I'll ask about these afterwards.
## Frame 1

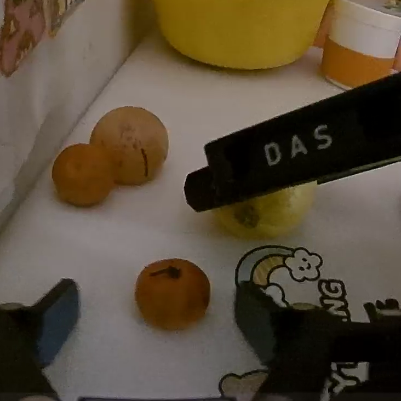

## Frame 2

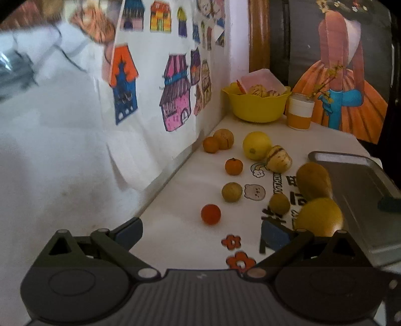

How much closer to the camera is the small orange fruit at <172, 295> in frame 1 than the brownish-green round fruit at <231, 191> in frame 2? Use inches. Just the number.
3.6
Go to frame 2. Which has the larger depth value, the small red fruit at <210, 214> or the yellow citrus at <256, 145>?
yellow citrus
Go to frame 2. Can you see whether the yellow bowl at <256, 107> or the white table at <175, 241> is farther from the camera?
yellow bowl
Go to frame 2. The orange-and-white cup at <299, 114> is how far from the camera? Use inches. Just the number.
18.7
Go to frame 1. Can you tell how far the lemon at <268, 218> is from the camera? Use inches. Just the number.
6.9
